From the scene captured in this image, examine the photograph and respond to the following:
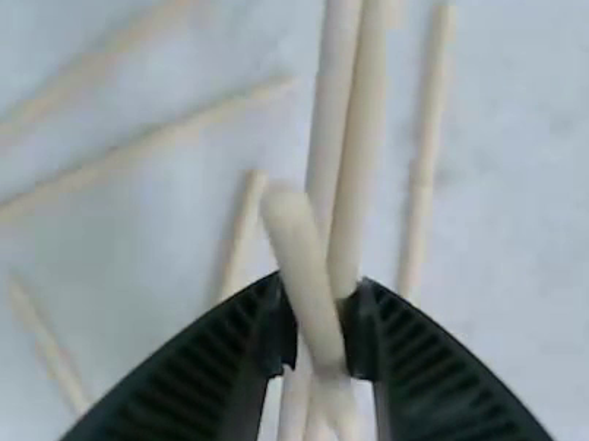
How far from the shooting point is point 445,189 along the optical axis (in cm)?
20.0

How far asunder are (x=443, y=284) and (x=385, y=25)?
81 millimetres

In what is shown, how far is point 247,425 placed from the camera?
0.104 m

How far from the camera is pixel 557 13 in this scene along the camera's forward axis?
185 mm

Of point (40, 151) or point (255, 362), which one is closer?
point (255, 362)

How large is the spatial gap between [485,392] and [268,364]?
0.124 feet

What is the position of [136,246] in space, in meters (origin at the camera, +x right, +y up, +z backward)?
(-0.050, -0.008, -0.212)

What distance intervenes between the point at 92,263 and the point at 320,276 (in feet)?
0.365

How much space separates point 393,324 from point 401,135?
92 millimetres

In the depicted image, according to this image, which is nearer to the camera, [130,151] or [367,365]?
[367,365]

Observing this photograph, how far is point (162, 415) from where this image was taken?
95mm

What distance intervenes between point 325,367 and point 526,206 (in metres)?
0.097

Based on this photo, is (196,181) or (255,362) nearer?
(255,362)

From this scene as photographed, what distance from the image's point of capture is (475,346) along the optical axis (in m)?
0.212

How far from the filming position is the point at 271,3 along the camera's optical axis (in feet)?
0.629

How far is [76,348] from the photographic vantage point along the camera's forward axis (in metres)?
0.223

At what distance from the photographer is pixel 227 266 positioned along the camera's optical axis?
0.209 meters

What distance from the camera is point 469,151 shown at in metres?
0.197

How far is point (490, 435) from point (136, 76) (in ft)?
0.497

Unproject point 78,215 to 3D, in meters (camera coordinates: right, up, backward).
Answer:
(-0.067, 0.002, -0.212)

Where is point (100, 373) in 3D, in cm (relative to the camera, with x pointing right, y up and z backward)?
(-6.4, -5.0, -22.4)
